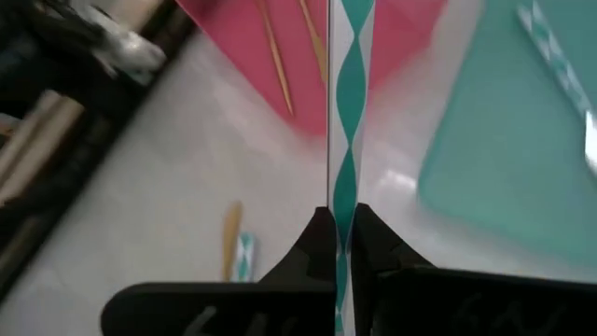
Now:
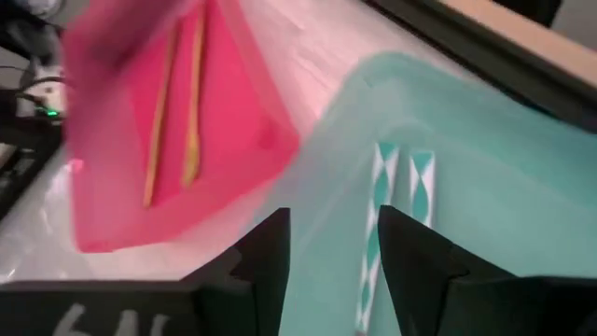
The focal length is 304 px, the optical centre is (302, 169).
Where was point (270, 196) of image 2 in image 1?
[412, 66]
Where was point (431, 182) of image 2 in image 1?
[541, 15]
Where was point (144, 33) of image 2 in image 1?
out of view
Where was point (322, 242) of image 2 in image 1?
[472, 79]
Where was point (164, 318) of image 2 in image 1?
on the gripper
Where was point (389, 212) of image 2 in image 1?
on the gripper
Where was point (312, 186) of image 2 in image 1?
[447, 48]
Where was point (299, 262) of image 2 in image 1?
[459, 99]
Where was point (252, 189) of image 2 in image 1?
[395, 65]
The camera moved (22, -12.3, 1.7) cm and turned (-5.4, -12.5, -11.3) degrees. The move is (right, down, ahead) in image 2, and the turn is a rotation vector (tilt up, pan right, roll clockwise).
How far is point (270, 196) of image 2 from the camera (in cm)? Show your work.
Same point in image 1: (412, 66)
Lens distortion: small
Without the rotation = (412, 66) rotated by (5.4, 12.5, 11.3) degrees = (526, 53)
Parallax in x = 526 − 270 = 256 px
Pixels from centre = 526 − 302 = 224 px
Depth = (focal length × move right − pixels from centre × move ahead) / parallax = (304 × 22 − 224 × 1.7) / 256 = (6688 − 380.8) / 256 = 6307.2 / 256 = 24.6 cm
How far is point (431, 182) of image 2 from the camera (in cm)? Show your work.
Same point in image 1: (541, 15)
Lens distortion: small
Without the rotation = (541, 15) rotated by (5.4, 12.5, 11.3) degrees = (734, 5)
Parallax in x = 734 − 431 = 303 px
Pixels from centre = 734 − 302 = 432 px
Depth = (focal length × move right − pixels from centre × move ahead) / parallax = (304 × 22 − 432 × 1.7) / 303 = (6688 − 734.4) / 303 = 5953.6 / 303 = 19.6 cm
